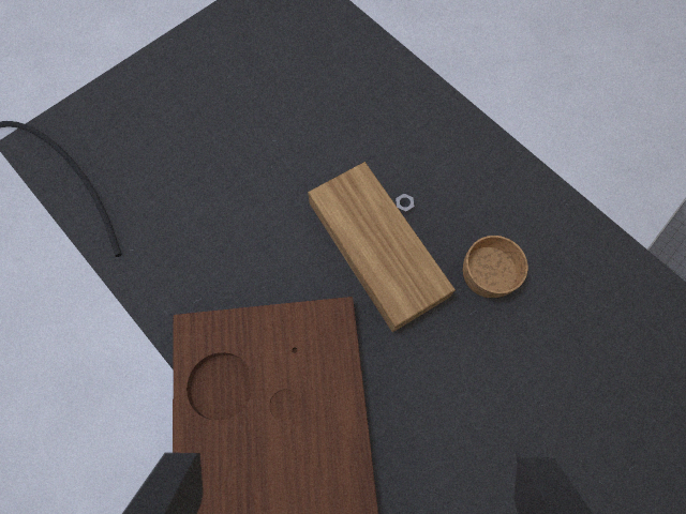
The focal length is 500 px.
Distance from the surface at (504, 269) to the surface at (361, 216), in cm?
13.6 cm.
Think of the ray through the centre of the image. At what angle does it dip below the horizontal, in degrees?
70°.
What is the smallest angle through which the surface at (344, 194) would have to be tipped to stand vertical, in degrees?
90°.
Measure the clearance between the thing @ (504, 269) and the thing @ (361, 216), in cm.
1.8 cm.
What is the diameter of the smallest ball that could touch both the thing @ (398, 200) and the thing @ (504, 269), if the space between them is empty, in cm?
6.5 cm.
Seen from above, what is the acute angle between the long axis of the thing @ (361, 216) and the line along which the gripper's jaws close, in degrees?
58°.
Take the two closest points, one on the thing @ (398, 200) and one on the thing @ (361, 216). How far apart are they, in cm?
0.6 cm.
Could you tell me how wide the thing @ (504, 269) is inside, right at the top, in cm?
4.9 cm.
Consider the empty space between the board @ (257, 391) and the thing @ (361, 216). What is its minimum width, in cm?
1.5 cm.
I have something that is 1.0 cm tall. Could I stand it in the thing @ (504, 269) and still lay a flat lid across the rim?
Yes.
